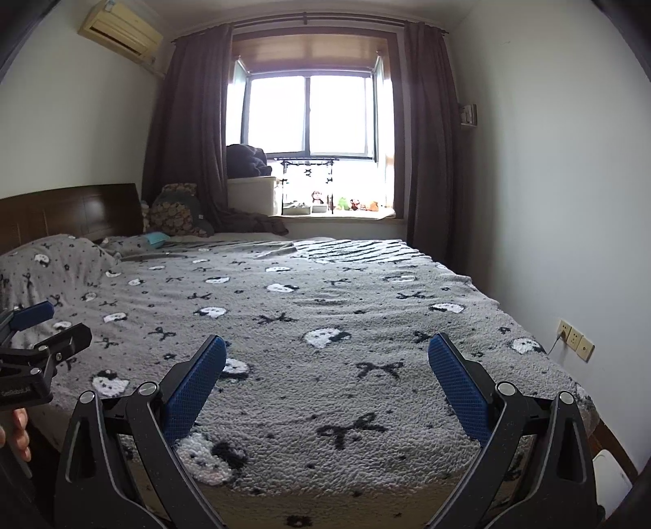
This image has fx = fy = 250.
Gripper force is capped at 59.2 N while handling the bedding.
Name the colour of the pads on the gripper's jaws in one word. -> Blue
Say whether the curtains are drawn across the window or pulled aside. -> Pulled aside
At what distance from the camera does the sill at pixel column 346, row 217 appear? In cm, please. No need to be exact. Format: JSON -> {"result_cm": 185}
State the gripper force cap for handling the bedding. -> The gripper force is capped at 59.2 N.
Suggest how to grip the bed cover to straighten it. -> Pinch an edge and pull gently
